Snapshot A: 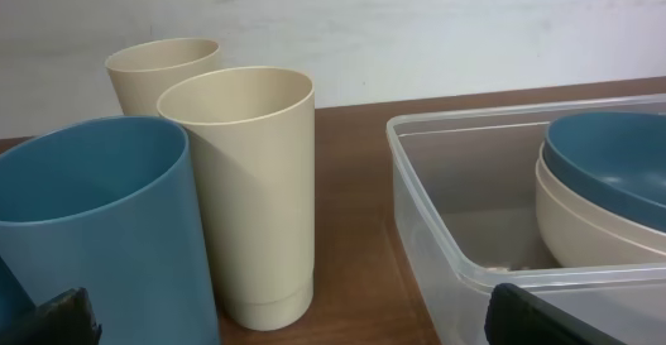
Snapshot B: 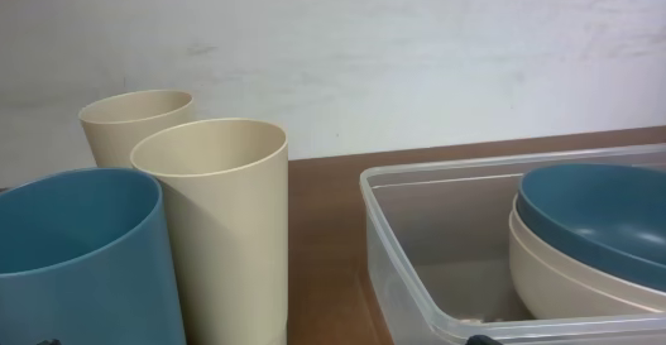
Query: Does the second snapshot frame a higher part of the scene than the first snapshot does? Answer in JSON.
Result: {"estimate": "yes"}
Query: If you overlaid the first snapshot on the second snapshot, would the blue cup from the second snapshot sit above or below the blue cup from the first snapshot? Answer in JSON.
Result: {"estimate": "below"}
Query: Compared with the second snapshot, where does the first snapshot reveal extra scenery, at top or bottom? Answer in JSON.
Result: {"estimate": "bottom"}
